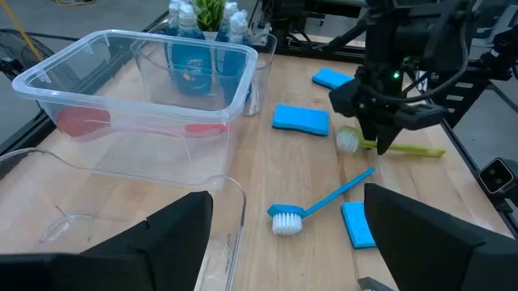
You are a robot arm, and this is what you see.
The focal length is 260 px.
Compute the position of the bottle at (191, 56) relative to the camera in centimetres. Axis convention: x forward, y right, z up. Answer: (43.2, -11.5, 15.3)
Give the position of the blue sponge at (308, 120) in the camera frame (x forward, y right, z up), in centimetres. Answer: (49.5, 9.0, 5.2)
